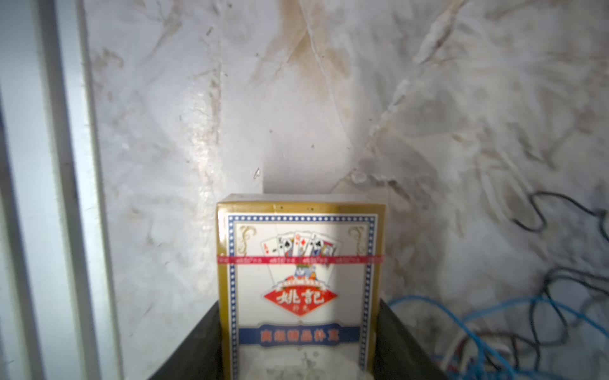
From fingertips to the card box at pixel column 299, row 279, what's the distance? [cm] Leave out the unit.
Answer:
2.9
